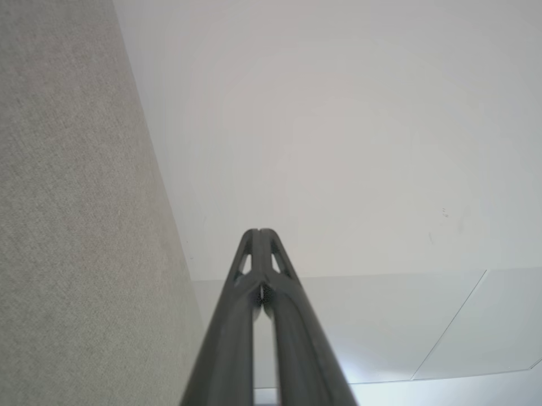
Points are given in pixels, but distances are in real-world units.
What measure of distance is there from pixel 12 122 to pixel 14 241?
2.97 inches

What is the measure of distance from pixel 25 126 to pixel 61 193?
53 millimetres

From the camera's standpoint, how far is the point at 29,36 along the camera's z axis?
17.5cm

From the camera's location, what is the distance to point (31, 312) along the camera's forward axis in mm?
171

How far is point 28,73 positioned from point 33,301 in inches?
6.13

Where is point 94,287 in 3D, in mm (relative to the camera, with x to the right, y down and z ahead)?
(-154, 74, 234)

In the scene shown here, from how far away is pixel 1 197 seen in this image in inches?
6.02

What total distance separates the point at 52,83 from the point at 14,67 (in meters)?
0.034

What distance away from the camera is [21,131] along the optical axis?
16.8 cm

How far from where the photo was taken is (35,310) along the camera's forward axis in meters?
0.173

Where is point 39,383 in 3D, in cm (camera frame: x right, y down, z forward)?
(-15.6, 12.2, 17.5)

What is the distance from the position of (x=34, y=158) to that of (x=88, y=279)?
10.8 cm

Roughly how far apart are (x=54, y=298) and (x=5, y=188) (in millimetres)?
85

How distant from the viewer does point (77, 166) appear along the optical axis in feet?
0.726

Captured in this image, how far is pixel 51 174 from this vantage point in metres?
0.193

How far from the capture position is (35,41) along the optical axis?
0.181 meters

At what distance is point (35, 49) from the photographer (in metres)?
0.181

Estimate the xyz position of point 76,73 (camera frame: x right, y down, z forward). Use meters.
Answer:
(-0.169, -0.113, 0.225)
